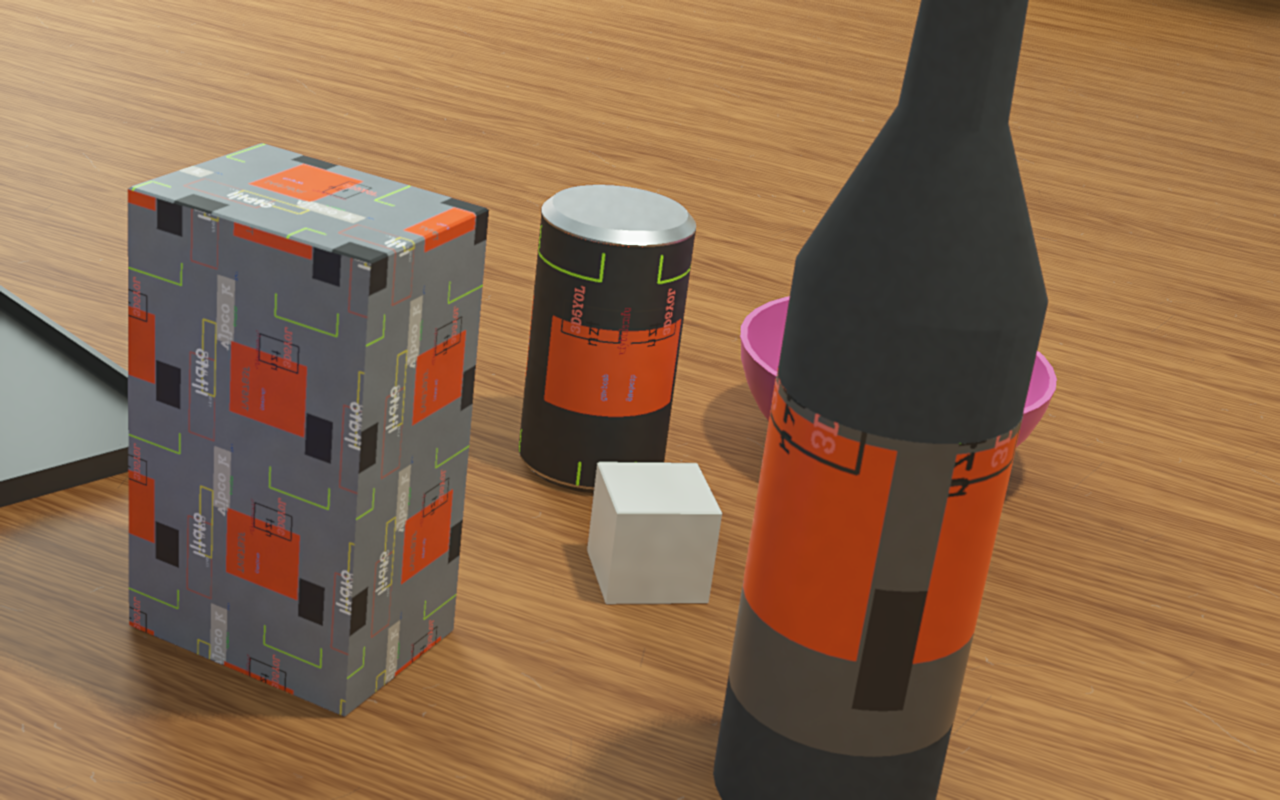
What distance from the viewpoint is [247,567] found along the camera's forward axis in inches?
24.41

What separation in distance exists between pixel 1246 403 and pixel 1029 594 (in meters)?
0.283

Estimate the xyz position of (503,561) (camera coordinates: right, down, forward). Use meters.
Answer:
(-0.055, 0.065, 0.731)

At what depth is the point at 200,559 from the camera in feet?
2.065

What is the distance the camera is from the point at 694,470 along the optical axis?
73.2 centimetres

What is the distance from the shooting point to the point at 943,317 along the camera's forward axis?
50.7cm

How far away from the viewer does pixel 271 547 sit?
2.007 ft

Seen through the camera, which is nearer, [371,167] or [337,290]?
[337,290]

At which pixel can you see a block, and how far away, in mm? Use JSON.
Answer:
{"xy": [653, 533], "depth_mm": 700}

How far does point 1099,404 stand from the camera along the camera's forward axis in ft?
3.112

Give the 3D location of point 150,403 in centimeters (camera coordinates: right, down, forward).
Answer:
(-16.6, 0.1, 61.5)

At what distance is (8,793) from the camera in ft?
1.859

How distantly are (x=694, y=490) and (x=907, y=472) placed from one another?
198 millimetres

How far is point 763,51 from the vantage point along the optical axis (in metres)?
1.571

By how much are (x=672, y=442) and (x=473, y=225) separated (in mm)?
267

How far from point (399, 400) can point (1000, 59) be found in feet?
0.727

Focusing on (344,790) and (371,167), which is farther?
(371,167)

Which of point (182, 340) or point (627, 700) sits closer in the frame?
point (182, 340)
